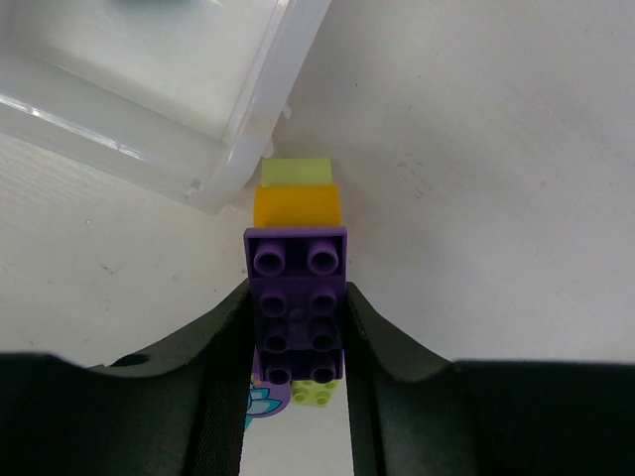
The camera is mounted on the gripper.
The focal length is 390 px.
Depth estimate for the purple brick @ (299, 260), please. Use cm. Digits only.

12.3

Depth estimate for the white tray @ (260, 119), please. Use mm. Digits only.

151

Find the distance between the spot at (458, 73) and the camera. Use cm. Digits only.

19.0

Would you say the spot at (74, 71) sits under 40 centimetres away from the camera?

Yes.

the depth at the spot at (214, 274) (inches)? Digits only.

9.1

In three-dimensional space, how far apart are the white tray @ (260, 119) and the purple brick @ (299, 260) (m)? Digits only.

0.063

